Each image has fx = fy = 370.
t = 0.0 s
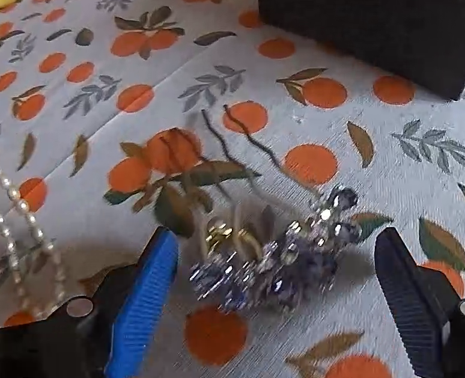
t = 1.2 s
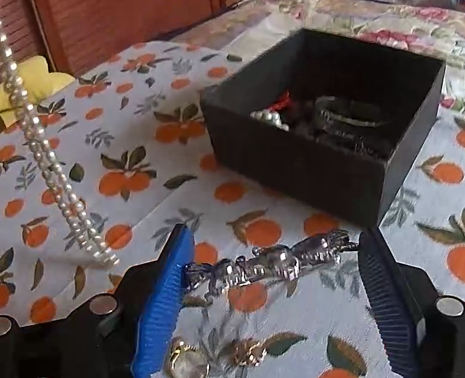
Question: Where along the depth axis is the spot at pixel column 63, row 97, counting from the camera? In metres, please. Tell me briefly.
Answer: It's roughly 0.404 m from the lens.

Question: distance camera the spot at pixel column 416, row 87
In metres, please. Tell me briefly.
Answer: I'd estimate 0.244 m.

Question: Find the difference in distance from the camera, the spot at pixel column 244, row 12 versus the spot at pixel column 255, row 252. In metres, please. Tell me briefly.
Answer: The gap is 0.975 m.

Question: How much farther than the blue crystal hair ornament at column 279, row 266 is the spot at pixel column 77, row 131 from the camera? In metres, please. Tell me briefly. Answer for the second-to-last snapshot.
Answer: Close to 0.066 m.

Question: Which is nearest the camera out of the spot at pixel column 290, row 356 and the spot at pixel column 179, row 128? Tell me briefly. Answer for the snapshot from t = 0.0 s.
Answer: It's the spot at pixel column 290, row 356.

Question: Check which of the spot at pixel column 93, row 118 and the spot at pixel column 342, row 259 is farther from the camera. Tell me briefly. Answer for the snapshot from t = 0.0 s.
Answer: That's the spot at pixel column 93, row 118.

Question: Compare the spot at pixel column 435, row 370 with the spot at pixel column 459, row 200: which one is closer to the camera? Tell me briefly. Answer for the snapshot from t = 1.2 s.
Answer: the spot at pixel column 435, row 370

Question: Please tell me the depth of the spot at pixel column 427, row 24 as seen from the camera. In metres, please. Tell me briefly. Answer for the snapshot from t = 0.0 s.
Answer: Approximately 0.134 m.

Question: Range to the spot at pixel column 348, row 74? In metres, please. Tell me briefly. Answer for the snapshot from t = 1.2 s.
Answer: Estimated at 0.280 m.

